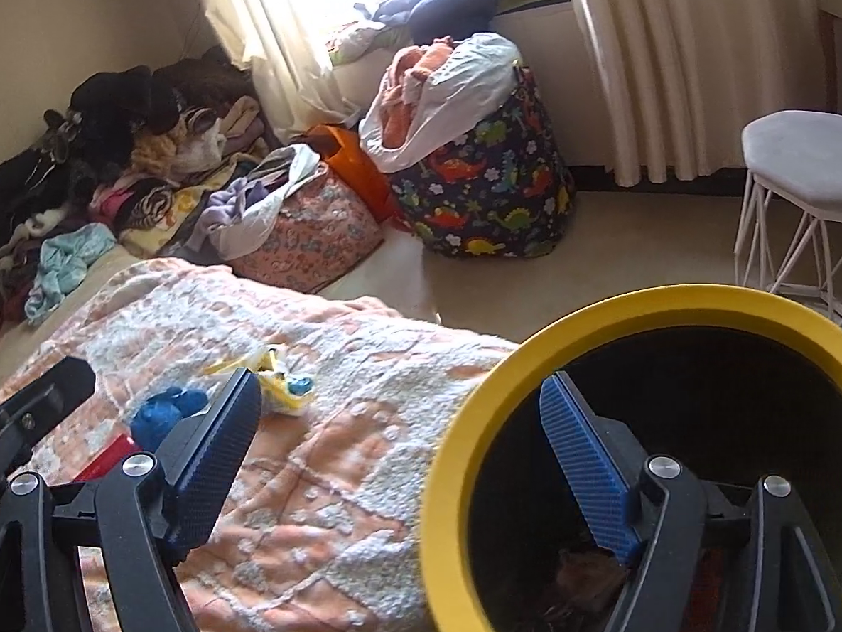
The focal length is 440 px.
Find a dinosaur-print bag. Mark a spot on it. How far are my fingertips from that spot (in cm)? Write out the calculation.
Where the fingertips would meet: at (405, 385), depth ~ 12.9 cm
Dinosaur-print bag: at (493, 190), depth ~ 108.5 cm
Forward = object depth - fingertip depth = 108.5 - 12.9 = 95.6 cm
Right of the fingertips ~ 23.3 cm
Down from the fingertips ~ -22.5 cm
Total distance = sqrt(forward**2 + right**2 + down**2) = sqrt(95.6**2 + 23.3**2 + (-22.5)**2) = 100.9 cm
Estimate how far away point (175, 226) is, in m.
1.54
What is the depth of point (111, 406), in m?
0.39
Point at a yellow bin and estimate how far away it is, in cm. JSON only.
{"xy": [742, 383], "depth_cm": 21.6}
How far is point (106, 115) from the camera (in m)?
1.38
